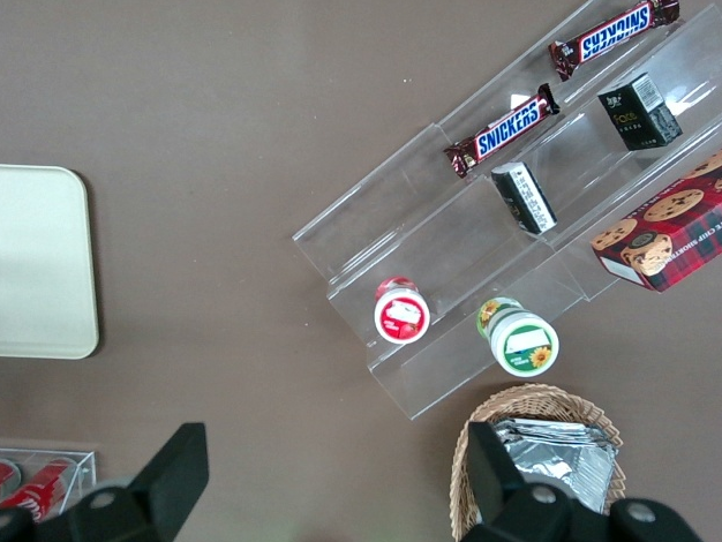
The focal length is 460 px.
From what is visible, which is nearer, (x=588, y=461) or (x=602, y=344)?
(x=588, y=461)

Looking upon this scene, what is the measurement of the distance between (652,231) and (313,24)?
1.413 feet

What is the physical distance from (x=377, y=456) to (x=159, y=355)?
337mm

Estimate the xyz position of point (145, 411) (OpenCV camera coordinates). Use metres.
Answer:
(-0.305, 0.199, 0.659)

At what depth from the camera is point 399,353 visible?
1.968 feet

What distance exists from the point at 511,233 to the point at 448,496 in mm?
392

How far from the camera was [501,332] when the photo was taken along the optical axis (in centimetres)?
37.6

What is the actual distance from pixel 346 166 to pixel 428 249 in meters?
0.15

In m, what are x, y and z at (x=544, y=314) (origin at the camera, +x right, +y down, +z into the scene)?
(0.205, 0.048, 0.507)

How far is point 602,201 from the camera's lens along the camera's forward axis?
55.4cm

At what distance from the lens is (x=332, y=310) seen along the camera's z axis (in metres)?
0.62

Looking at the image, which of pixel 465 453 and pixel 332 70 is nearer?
pixel 332 70

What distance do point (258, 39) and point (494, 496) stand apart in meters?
0.57

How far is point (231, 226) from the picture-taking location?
0.60 m

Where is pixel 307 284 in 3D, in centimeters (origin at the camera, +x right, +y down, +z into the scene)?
(-7.1, 1.8, 61.4)

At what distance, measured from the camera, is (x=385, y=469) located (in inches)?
26.15

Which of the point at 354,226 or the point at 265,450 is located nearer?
the point at 354,226

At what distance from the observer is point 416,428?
0.65 meters

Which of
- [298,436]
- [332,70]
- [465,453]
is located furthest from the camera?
[298,436]

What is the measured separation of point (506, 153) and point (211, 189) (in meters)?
0.37

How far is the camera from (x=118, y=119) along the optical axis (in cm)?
57.4

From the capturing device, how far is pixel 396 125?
0.57 meters

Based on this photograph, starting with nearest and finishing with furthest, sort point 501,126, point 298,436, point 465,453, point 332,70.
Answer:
point 501,126
point 332,70
point 465,453
point 298,436
